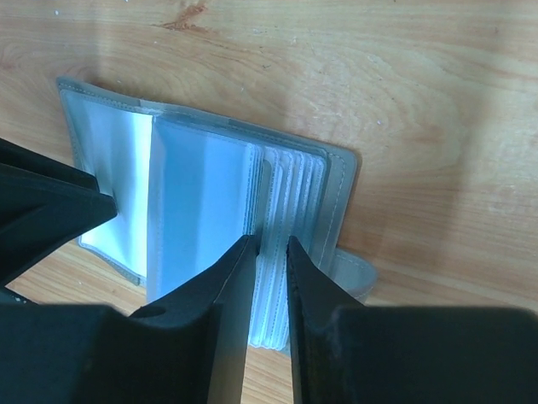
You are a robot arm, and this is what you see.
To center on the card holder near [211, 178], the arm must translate left.
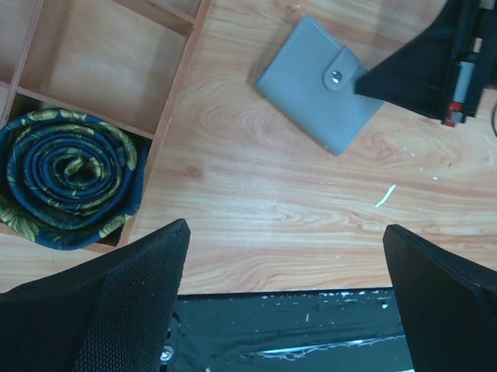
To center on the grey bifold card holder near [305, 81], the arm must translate right.
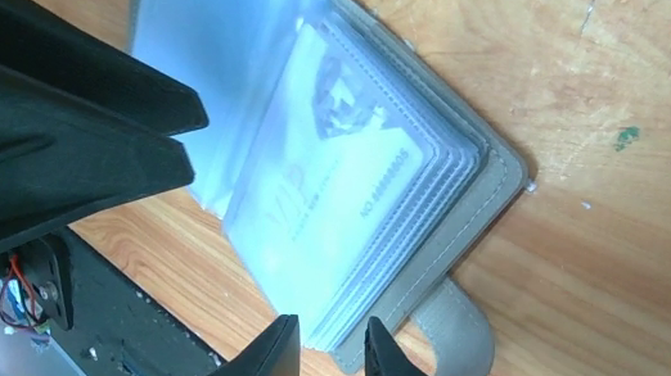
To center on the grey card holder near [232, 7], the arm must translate left.
